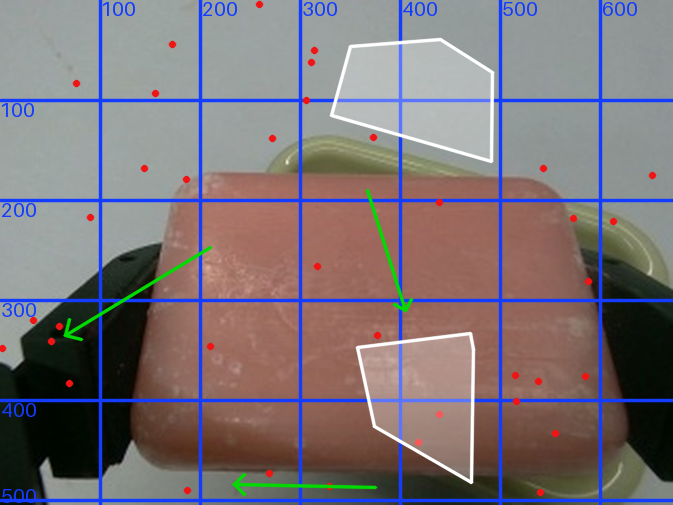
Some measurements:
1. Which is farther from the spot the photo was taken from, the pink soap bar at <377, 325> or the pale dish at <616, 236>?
The pale dish.
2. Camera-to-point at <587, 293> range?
3.0 inches.
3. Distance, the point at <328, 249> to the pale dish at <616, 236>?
3.9 inches.
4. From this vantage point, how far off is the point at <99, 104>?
8.4 inches.
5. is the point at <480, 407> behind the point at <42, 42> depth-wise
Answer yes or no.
No.
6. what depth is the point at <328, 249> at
3.0 inches.
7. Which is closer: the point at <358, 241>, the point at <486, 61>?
The point at <358, 241>.
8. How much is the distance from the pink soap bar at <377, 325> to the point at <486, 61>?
7.1 inches.
